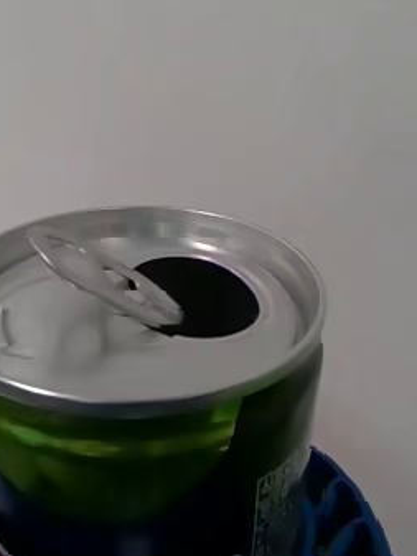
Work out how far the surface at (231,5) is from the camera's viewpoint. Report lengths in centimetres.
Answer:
The surface at (231,5) sits about 27.3 cm away.
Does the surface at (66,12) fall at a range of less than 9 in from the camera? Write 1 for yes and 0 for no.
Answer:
0
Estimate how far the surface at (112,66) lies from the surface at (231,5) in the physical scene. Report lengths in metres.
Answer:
About 0.087 m.
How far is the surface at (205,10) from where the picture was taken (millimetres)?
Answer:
Somewhere near 283 mm.
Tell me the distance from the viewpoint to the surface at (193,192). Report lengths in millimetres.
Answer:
337 mm, roughly.
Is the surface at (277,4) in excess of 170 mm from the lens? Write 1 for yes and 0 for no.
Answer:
1
